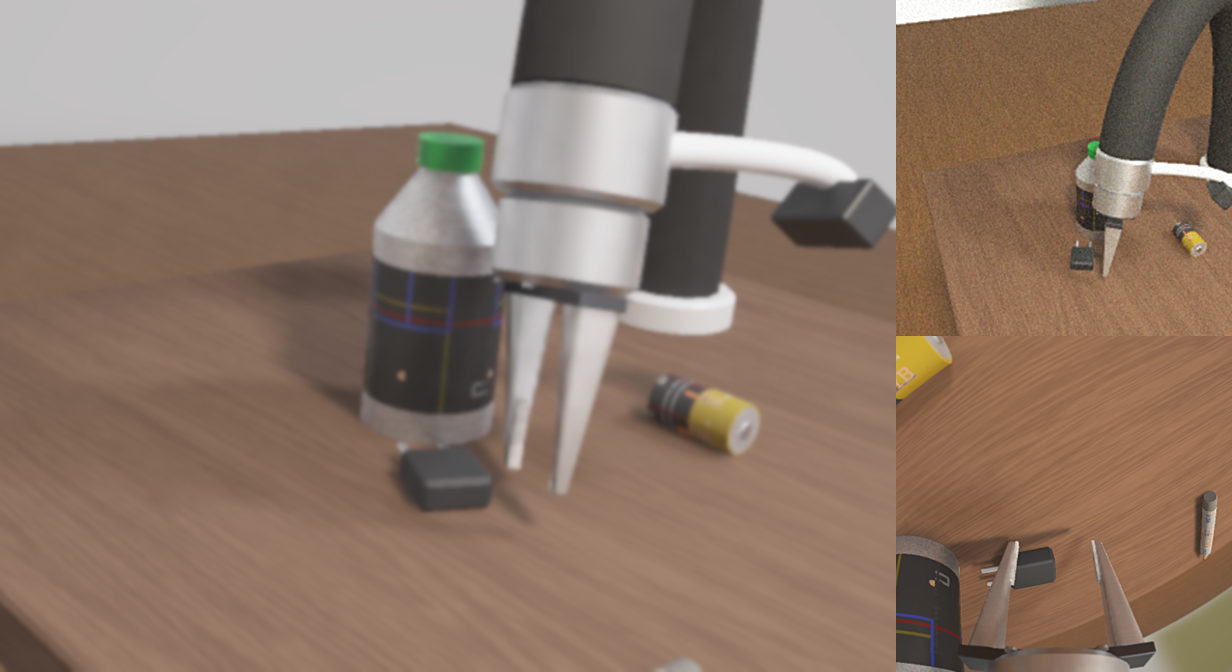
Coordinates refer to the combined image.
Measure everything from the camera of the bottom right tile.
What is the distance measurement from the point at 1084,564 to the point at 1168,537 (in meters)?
0.084

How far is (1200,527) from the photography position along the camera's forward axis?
9.32 inches

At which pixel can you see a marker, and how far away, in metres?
(1208, 522), 0.211 metres

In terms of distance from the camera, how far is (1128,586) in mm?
275

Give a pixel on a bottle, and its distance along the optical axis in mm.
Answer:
[912, 629], 104 mm

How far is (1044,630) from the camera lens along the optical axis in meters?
0.305

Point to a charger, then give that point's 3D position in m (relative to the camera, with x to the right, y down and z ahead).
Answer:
[1031, 568], at (-0.023, 0.046, 0.175)

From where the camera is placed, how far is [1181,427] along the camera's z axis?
0.475 ft

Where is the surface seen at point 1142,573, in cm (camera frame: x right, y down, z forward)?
(8.5, 7.7, 26.4)

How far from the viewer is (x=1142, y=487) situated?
17.1cm

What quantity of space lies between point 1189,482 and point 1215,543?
148 millimetres

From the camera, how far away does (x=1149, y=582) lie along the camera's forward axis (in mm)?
287

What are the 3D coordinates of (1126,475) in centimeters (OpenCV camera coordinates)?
(4.0, -1.8, 15.9)

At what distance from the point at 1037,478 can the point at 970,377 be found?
0.067 m

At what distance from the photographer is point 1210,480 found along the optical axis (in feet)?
0.622

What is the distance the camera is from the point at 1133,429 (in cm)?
13.7
